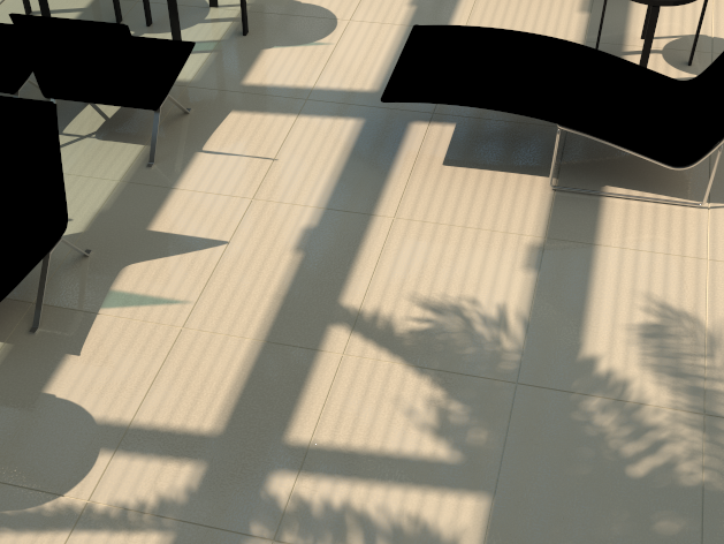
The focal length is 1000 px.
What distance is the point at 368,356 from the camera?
4.78 meters

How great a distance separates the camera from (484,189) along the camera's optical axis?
19.3ft

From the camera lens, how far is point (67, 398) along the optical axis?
4.55 m

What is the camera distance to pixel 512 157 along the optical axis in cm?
613

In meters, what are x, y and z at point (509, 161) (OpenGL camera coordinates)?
(0.85, 0.62, -6.09)

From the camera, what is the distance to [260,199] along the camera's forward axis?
5.81m

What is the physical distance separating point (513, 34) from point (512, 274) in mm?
1759

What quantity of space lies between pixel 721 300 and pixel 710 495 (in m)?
1.28

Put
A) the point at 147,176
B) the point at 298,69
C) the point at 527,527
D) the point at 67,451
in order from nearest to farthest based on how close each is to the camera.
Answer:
the point at 527,527 → the point at 67,451 → the point at 147,176 → the point at 298,69

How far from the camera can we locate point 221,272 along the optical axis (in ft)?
17.3

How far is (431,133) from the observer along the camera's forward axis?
20.8 feet

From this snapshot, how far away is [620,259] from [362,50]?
8.82 feet

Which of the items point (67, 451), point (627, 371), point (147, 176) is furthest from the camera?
point (147, 176)

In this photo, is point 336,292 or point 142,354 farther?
point 336,292

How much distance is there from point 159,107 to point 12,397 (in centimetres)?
220

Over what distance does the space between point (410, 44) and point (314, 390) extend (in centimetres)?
255

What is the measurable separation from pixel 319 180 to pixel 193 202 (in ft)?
2.42

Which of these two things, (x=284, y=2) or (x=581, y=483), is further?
(x=284, y=2)

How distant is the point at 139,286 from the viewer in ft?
17.0

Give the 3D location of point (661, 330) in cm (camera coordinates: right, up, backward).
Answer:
(143, -29, -493)

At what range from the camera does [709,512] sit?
4.07m

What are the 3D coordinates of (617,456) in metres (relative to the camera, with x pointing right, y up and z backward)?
(1.09, -0.79, -4.29)

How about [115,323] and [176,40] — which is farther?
[176,40]
